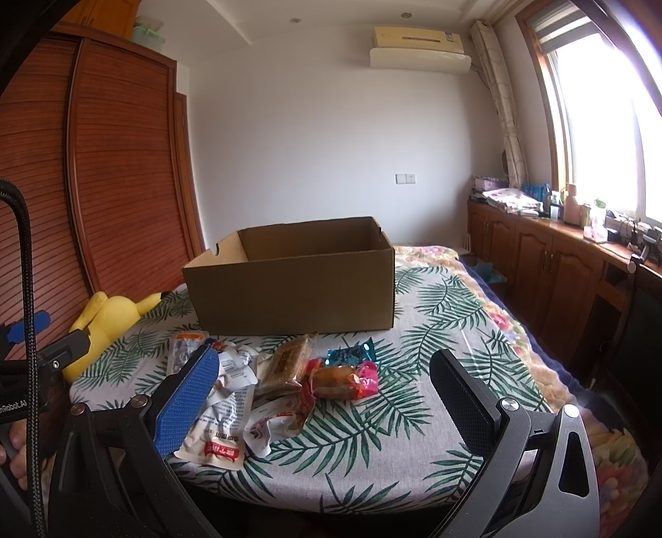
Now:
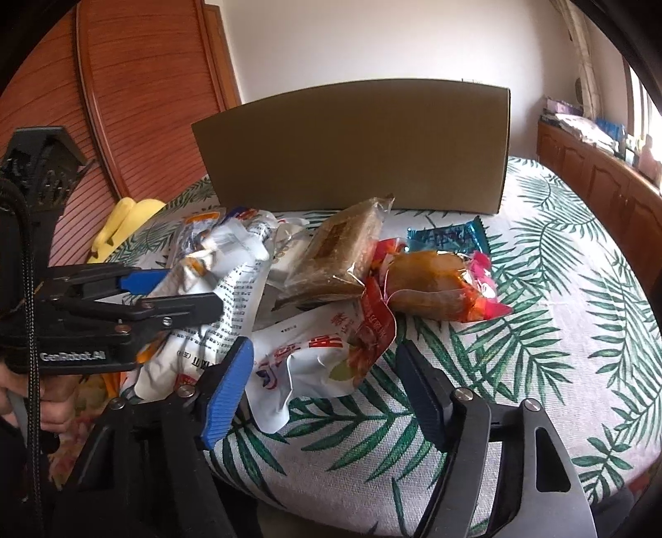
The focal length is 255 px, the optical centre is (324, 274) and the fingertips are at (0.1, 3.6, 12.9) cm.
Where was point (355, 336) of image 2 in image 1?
[298, 410]
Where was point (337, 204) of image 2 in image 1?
[284, 331]
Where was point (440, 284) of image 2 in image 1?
[339, 383]
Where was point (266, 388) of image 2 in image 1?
[256, 438]
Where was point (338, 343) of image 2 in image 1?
[290, 414]
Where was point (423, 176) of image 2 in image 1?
[338, 313]
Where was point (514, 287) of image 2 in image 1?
[394, 377]
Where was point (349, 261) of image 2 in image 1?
[293, 374]
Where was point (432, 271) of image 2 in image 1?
[335, 377]
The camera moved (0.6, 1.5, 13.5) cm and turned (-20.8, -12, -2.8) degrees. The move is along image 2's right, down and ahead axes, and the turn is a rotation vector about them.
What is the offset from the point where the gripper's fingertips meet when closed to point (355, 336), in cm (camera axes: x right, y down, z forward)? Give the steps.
Same point in image 1: (298, 410)
Lens distortion: too large to triangulate
Estimated depth ≈ 11.6 cm
Right of the camera = (x - centre x) * depth / focal length = (355 - 324) * 11.6 / 255 = 1.4 cm
Down from the camera = (y - centre y) * depth / focal length = (336 - 274) * 11.6 / 255 = 2.8 cm
From the fingertips = (right, down, depth) - fingertips = (1.4, 2.8, 11.6) - (0.1, 3.6, 12.9) = (1.3, -0.8, -1.3) cm
Between the fingers? maybe
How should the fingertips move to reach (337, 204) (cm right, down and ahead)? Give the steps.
Same point in image 1: (284, 331)
Lens distortion: too large to triangulate
Estimated depth ≈ 24.1 cm
Right of the camera ≈ 1.3 cm
Down from the camera ≈ -6.8 cm
From the fingertips = (right, down, depth) - fingertips = (1.3, -6.8, 24.1) - (0.1, 3.6, 12.9) = (1.2, -10.4, 11.2) cm
Between the fingers? no
